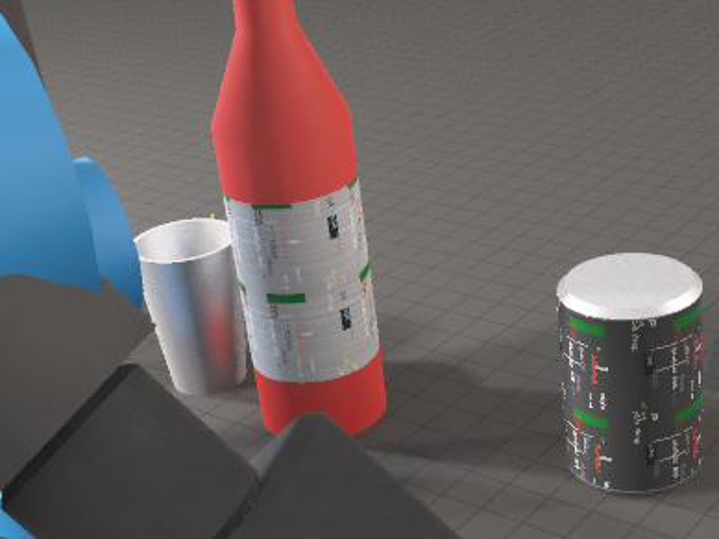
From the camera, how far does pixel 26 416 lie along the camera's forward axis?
0.30 metres

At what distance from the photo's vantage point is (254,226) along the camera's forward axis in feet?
2.39

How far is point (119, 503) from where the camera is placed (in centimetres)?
30.7

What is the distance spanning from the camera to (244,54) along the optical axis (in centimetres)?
70.6

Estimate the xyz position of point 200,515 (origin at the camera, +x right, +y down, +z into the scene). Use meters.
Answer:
(-0.037, 0.058, 0.311)

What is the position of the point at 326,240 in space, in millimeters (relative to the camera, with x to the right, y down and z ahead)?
(-18, -16, 731)

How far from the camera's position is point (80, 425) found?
0.31m

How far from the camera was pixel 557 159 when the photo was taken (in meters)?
1.16

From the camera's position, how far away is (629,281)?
673mm

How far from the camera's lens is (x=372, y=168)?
3.909ft

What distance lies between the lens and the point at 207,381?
0.84 m

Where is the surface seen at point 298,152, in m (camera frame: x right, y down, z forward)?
(-0.032, -0.062, 0.707)
